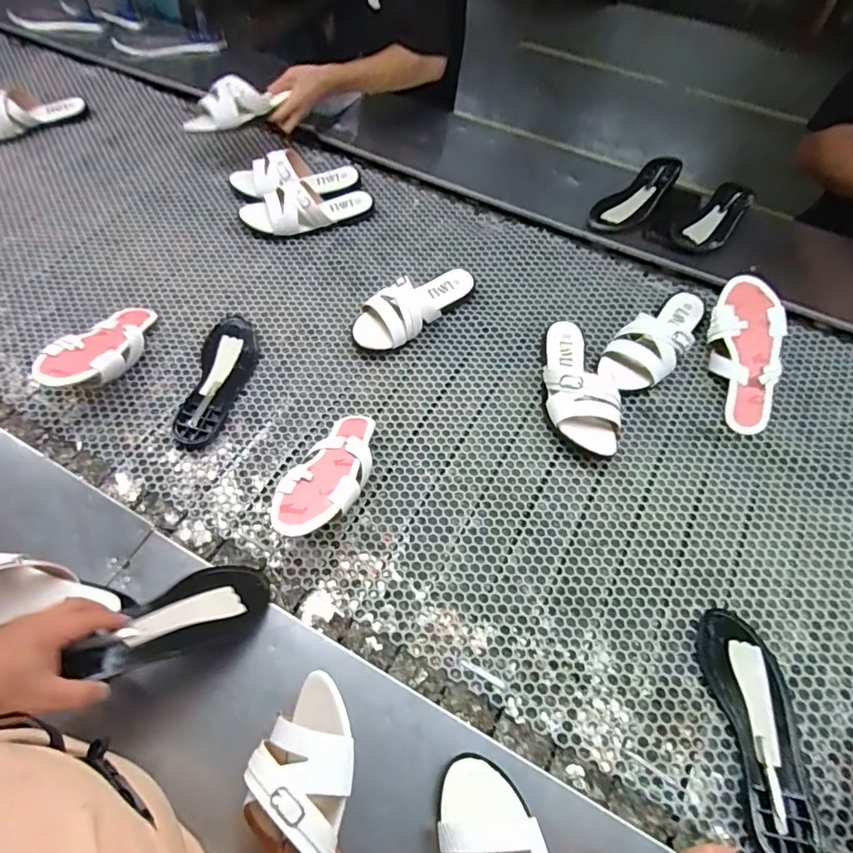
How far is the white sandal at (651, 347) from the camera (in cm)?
81.9
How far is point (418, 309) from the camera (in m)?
0.811
